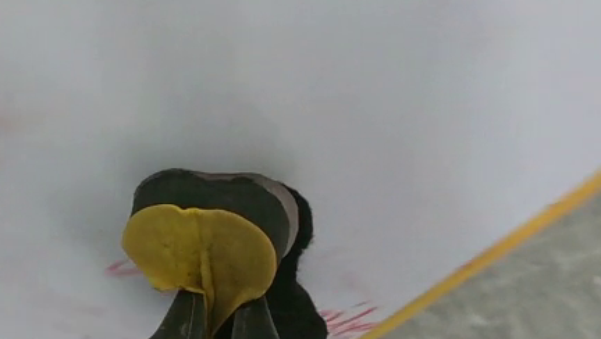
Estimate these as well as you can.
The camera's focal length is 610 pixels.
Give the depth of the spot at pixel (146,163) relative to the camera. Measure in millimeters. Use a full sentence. From the viewpoint of this photo, the spot at pixel (146,163) is 206mm away.
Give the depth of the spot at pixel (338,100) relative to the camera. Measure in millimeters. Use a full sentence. From the viewpoint of this photo, the spot at pixel (338,100) is 230mm away.
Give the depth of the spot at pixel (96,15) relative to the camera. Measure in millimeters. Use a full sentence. From the viewpoint of this photo, the spot at pixel (96,15) is 191mm away.
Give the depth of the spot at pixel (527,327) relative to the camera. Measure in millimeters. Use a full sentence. From the viewpoint of this photo, the spot at pixel (527,327) is 318mm away.
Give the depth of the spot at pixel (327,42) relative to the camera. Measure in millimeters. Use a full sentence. From the viewpoint of this photo, the spot at pixel (327,42) is 221mm away.
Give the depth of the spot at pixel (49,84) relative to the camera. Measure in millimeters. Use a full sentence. From the viewpoint of this photo, the spot at pixel (49,84) is 189mm away.
